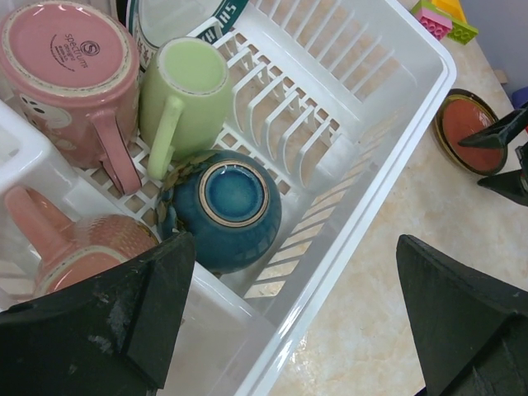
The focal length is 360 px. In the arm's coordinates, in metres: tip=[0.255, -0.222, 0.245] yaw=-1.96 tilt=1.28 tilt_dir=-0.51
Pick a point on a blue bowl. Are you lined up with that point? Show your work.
Blue bowl: pixel (220, 204)
Going straight down, the gripper lands at: (225, 284)
Error right in the image ~ -0.004 m
Error up in the image ~ 0.068 m
Image right, in the arm's axes = (cos(yaw), sin(yaw)) = (cos(-1.96), sin(-1.96)) = (-0.379, -0.925)
Image up, in the arm's axes = (-sin(yaw), cos(yaw)) = (0.925, -0.379)
Move = error right * image right + error up * image up = -0.004 * (-0.379, -0.925) + 0.068 * (0.925, -0.379) = (0.064, -0.022) m
Target = tip + move = (0.255, -0.222) + (0.064, -0.022) = (0.319, -0.244) m
Distance to move = sqrt(0.064**2 + (-0.022)**2) = 0.068 m
Lined up (within 0.02 m)? 0.068 >= 0.02, so no
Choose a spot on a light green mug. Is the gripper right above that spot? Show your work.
Light green mug: pixel (186, 86)
Going straight down, the gripper lands at: (225, 284)
Error right in the image ~ -0.047 m
Error up in the image ~ 0.147 m
Image right, in the arm's axes = (cos(yaw), sin(yaw)) = (cos(-1.96), sin(-1.96)) = (-0.379, -0.925)
Image up, in the arm's axes = (-sin(yaw), cos(yaw)) = (0.925, -0.379)
Move = error right * image right + error up * image up = -0.047 * (-0.379, -0.925) + 0.147 * (0.925, -0.379) = (0.154, -0.012) m
Target = tip + move = (0.255, -0.222) + (0.154, -0.012) = (0.409, -0.234) m
Distance to move = sqrt(0.154**2 + (-0.012)**2) = 0.154 m
Lined up (within 0.02 m)? 0.154 >= 0.02, so no
